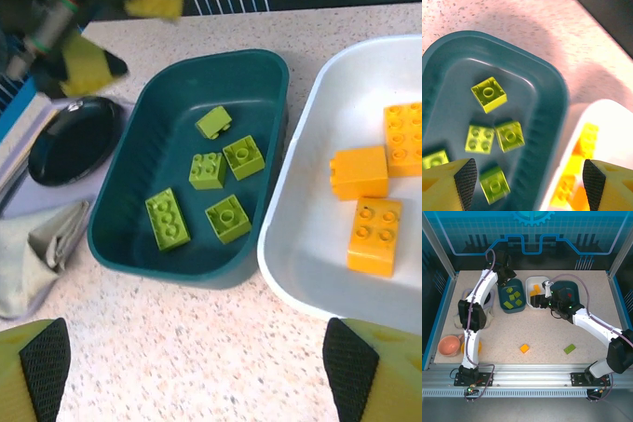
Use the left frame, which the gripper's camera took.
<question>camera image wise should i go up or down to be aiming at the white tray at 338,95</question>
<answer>up</answer>
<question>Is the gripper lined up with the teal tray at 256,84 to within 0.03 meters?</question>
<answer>No</answer>
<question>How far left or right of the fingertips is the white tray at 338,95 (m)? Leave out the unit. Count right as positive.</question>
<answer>0.133</answer>
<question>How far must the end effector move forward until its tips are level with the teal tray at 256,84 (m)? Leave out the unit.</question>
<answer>0.342</answer>
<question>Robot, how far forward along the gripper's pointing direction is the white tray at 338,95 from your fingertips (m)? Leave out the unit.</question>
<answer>0.273</answer>
